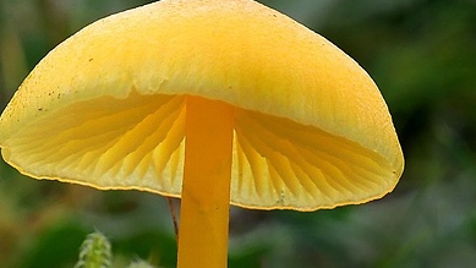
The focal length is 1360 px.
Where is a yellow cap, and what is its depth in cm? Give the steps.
Location: (206, 58)
Edge pixels: (18, 91), (389, 120)
Span in the image = sqrt((389 - 18)**2 + (120 - 91)**2) = 372 px
Actual span ~ 3.5 cm
Depth = focal length * actual span / span in the image = 1360 * 3.5 / 372 = 12.8 cm
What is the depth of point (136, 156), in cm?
16.4
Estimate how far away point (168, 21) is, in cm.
12.5
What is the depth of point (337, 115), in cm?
12.3
